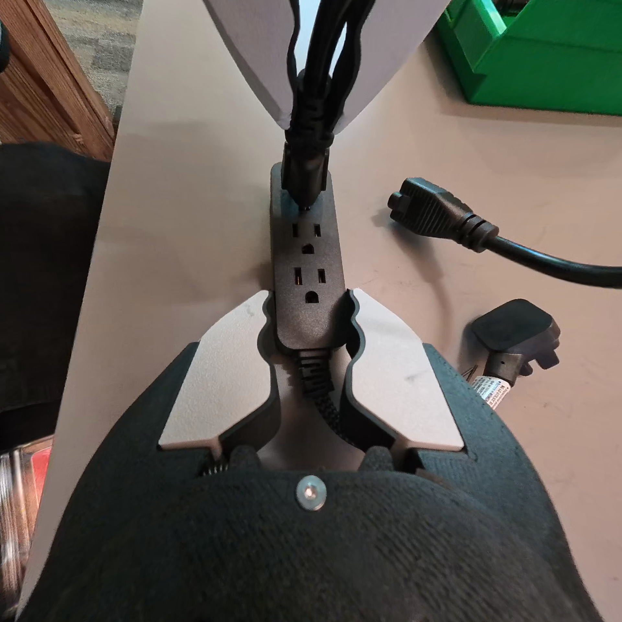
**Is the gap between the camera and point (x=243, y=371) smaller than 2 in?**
no

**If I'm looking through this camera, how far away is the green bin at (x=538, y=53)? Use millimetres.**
It's about 209 mm away.

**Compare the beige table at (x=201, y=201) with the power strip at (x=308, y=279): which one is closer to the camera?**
I'd say the power strip.

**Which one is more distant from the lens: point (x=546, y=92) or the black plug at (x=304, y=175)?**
Farther: point (x=546, y=92)

